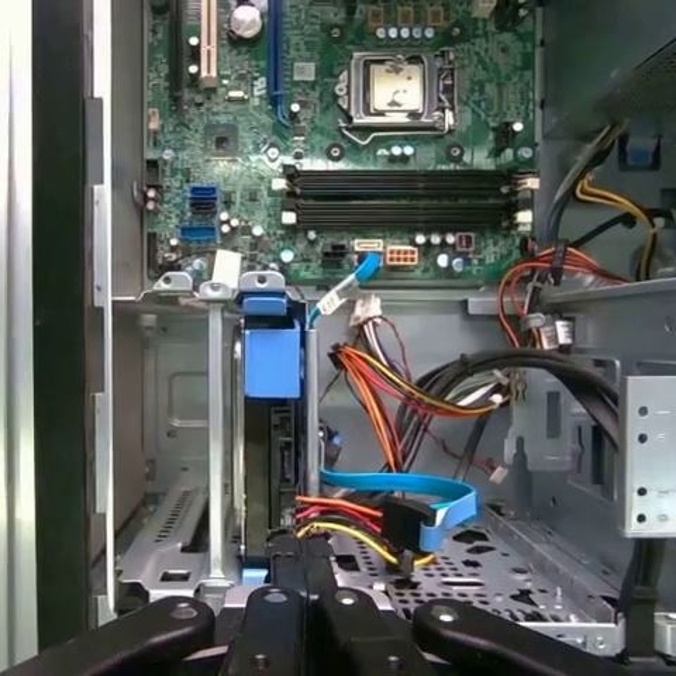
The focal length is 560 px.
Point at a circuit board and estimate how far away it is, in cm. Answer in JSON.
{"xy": [248, 120], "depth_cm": 35.8}
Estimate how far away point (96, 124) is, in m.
0.206
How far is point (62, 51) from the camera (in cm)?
20.1
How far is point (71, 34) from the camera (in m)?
0.201
